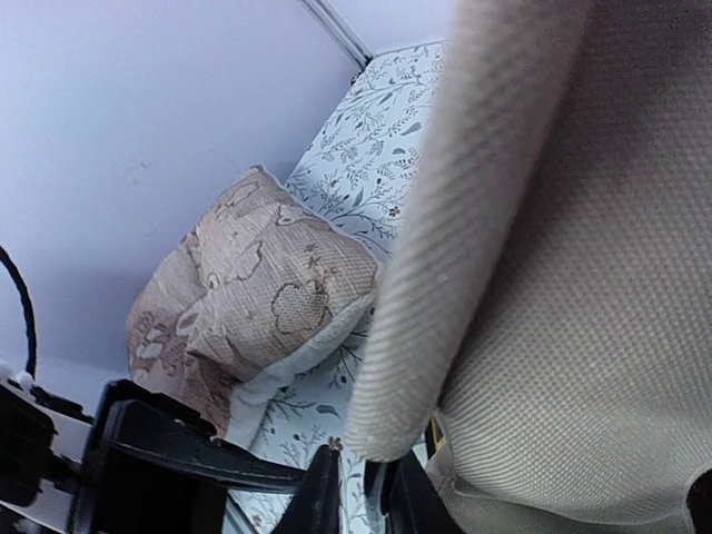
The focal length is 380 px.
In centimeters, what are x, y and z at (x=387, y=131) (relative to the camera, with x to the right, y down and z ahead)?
(4.1, -18.5, 50.4)

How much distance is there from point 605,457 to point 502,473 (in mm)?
27

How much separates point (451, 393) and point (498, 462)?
0.023m

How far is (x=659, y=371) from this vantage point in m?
0.060

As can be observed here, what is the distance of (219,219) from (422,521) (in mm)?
460

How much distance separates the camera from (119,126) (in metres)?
0.476

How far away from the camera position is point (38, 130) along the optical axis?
0.390m

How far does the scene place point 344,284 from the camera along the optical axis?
321 millimetres

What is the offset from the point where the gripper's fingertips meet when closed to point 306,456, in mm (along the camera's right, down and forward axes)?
(-50, 128, 231)

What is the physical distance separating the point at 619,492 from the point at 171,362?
0.400m

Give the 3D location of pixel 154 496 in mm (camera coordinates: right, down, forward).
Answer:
(-83, 95, 120)

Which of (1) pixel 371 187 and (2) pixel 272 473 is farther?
(1) pixel 371 187

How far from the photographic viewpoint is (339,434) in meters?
0.317

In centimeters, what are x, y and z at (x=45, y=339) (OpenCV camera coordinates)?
(-49.7, 11.9, 45.3)

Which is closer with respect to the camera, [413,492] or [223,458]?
[413,492]

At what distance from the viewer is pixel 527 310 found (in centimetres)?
6.9

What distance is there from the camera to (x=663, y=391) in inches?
2.39

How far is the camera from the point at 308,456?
32.4cm

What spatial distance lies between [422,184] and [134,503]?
0.154 m

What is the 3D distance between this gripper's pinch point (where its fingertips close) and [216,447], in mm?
53

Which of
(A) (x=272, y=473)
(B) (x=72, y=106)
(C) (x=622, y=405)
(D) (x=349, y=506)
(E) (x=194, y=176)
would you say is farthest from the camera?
(E) (x=194, y=176)

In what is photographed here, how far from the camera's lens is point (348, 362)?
0.352 metres

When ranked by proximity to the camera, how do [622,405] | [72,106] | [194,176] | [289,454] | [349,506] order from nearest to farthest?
[622,405] → [349,506] → [289,454] → [72,106] → [194,176]

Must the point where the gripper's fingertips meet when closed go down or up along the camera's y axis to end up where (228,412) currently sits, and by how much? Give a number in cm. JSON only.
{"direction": "down", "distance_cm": 8.8}

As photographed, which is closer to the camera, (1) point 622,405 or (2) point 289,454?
(1) point 622,405

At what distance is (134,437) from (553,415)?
0.137 metres

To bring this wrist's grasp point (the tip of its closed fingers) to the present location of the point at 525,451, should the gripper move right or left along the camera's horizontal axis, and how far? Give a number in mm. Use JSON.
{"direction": "right", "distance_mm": 37}
